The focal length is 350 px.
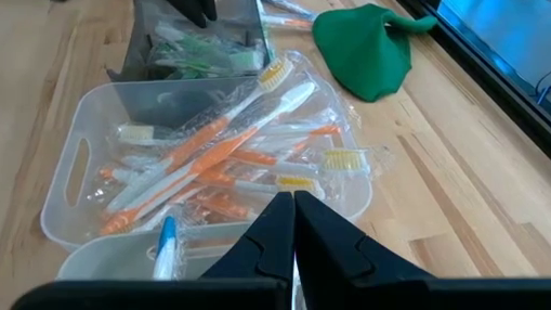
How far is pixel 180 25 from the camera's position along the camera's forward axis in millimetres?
335

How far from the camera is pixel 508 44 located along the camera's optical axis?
220.8 centimetres

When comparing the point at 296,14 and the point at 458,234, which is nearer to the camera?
the point at 458,234

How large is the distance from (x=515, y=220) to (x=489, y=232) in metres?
0.031

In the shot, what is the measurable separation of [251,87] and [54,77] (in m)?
0.283

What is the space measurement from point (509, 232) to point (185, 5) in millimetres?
324

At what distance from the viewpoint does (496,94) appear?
0.413 m

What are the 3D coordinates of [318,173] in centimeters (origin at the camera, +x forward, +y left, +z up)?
(22.6, -2.8, -1.2)

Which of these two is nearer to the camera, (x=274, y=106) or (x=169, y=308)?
(x=169, y=308)

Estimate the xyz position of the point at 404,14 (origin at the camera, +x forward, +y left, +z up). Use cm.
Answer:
(54.0, -19.9, 21.7)

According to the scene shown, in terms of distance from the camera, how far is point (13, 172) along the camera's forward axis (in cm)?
30.8

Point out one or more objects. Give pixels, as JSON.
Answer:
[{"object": "blue toothbrush", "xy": [166, 243]}]

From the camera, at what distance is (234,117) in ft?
0.814

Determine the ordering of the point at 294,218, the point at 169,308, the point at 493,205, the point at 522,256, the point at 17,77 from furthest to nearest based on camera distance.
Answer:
the point at 17,77, the point at 493,205, the point at 522,256, the point at 294,218, the point at 169,308

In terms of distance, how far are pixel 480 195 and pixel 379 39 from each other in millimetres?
199

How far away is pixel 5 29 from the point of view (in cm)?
45.7

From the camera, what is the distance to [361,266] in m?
0.062

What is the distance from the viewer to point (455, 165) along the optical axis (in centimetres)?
34.6
